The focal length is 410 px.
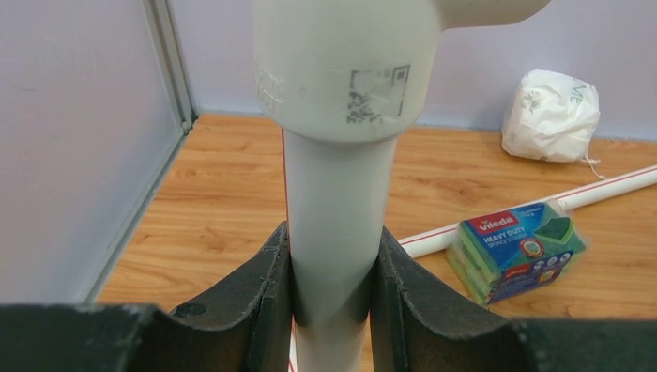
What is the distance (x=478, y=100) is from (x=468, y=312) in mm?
659

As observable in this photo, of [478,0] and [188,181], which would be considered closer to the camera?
[478,0]

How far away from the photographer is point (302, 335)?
13.1 centimetres

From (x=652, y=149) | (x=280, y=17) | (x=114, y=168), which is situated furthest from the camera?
(x=652, y=149)

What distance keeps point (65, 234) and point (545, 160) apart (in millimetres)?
642

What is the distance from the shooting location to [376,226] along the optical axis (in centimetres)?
10.1

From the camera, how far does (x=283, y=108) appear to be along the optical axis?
0.236ft

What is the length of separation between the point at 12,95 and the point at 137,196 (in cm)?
23.6

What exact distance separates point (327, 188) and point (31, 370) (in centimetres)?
6.0

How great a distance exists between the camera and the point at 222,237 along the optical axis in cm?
50.5

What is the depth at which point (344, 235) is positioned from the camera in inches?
3.77

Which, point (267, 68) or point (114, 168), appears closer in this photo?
point (267, 68)

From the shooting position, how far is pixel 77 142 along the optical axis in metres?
0.473

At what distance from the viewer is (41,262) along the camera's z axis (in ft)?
1.417

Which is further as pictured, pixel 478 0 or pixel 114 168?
pixel 114 168

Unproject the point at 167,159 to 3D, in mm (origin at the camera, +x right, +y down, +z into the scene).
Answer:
(-258, -43, 658)

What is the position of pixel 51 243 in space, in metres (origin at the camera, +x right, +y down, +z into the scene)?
(-0.301, 0.063, 0.444)

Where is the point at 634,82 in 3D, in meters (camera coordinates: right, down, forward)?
(0.483, -0.164, 0.623)

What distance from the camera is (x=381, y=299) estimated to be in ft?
0.350

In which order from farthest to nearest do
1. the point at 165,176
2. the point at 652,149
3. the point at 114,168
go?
the point at 652,149 > the point at 165,176 > the point at 114,168

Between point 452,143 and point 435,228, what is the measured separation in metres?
0.192

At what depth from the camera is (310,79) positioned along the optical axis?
0.066 meters
